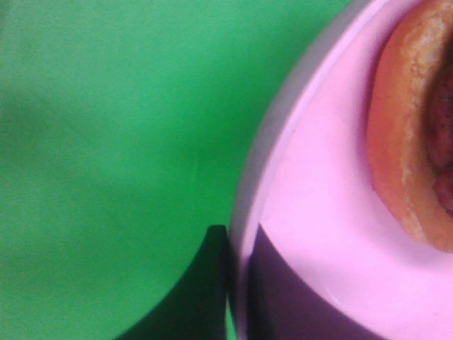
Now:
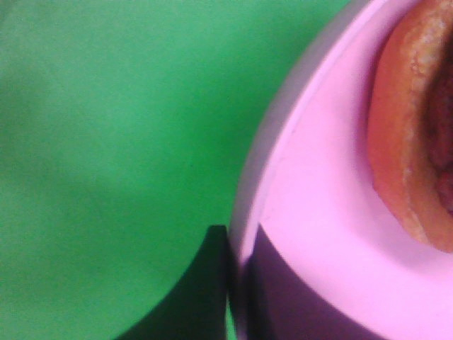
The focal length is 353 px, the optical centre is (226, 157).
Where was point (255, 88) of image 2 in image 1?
[242, 85]
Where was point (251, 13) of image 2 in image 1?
[225, 12]
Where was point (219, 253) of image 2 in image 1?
on the gripper
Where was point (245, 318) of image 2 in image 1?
on the gripper
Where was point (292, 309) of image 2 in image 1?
on the gripper
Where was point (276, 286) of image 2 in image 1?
on the gripper
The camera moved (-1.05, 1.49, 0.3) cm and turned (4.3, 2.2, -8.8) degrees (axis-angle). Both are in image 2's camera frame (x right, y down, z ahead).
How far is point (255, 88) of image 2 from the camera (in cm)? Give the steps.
In image 1: (242, 85)
Lens distortion: small
With the camera's turn undone = (242, 85) rotated by (-4.3, -2.2, 8.8) degrees = (237, 114)
Disparity in y = 114 - 88 = 26 px
Pixels from centre = 114 - 157 = -43 px
Depth = (focal length · move down - pixels from centre · move ahead) / disparity = (353 · 1.49 - (-43) · 0.3) / 26 = (525.97 - (-12.9)) / 26 = 538.87 / 26 = 20.7 cm
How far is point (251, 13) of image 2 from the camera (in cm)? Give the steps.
In image 1: (225, 12)
Lens distortion: small
With the camera's turn undone = (225, 12) rotated by (-4.3, -2.2, 8.8) degrees = (231, 43)
Disparity in y = 43 - 13 = 30 px
Pixels from centre = 43 - 157 = -114 px
Depth = (focal length · move down - pixels from centre · move ahead) / disparity = (353 · 1.49 - (-114) · 0.3) / 30 = (525.97 - (-34.2)) / 30 = 560.17 / 30 = 18.7 cm
